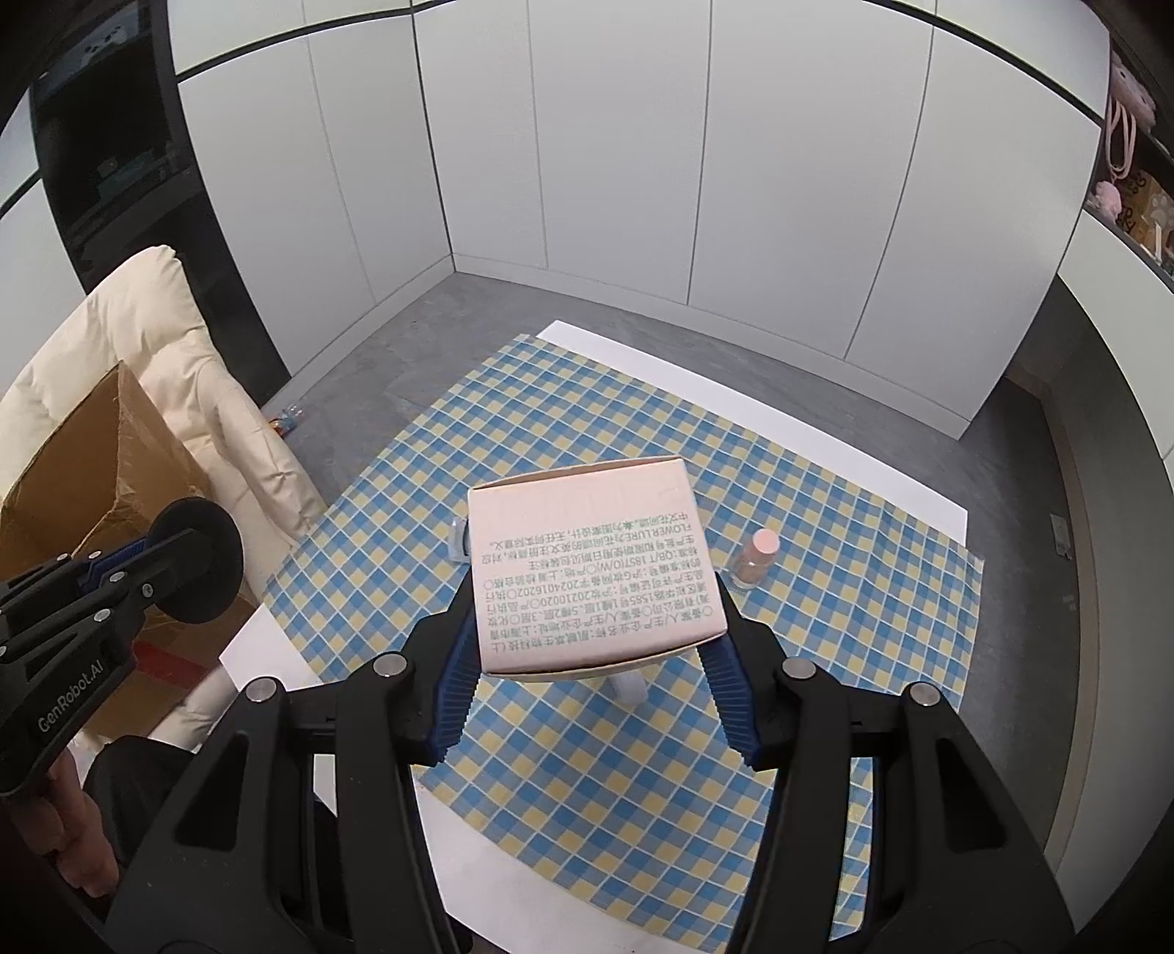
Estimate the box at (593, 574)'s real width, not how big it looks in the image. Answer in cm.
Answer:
5.0
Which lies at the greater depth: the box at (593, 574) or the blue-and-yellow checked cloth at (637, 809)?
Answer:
blue-and-yellow checked cloth
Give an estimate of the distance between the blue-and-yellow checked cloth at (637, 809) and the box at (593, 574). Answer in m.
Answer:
0.257
